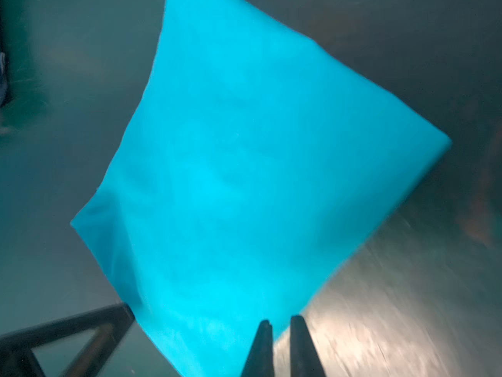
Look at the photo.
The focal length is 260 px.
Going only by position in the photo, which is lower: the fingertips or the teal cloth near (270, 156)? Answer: In the photo, the fingertips appear lower than the teal cloth near (270, 156).
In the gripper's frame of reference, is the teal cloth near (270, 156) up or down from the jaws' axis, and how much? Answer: In gripper coordinates, the vertical correction needed to align with the teal cloth near (270, 156) is 3.8 cm up.
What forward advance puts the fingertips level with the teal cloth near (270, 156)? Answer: Depth-wise, along the approach, the teal cloth near (270, 156) lies in front of the fingers by 7.6 cm.
